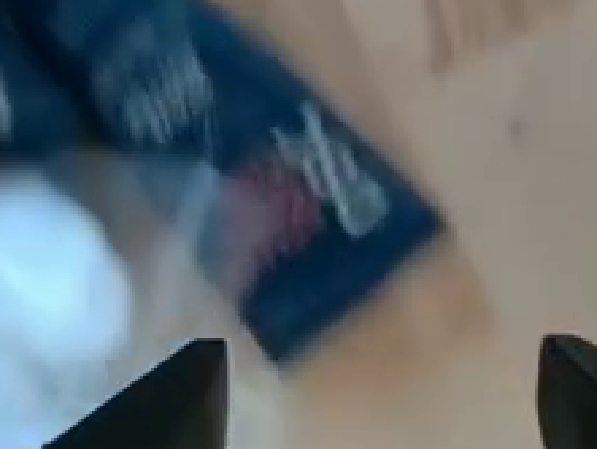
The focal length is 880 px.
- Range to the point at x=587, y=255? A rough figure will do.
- ~17 centimetres
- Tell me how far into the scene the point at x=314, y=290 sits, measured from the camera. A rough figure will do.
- ~17 centimetres
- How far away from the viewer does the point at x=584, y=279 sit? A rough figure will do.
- ~17 centimetres
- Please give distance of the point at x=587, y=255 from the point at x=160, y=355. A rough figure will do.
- ~9 centimetres
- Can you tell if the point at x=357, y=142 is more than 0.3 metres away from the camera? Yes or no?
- no
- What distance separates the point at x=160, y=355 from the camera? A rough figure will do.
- ~19 centimetres
